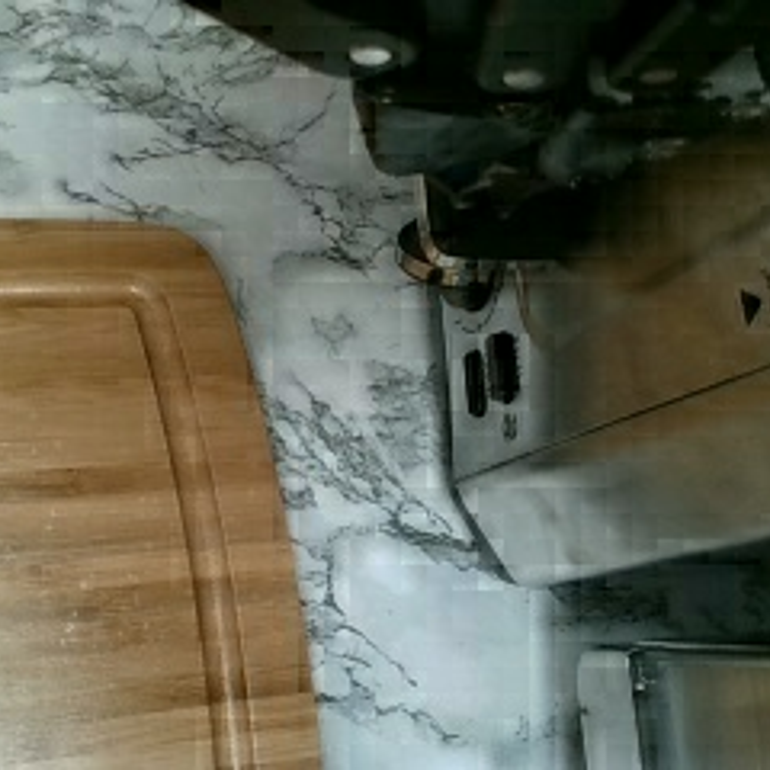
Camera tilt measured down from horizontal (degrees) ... 68
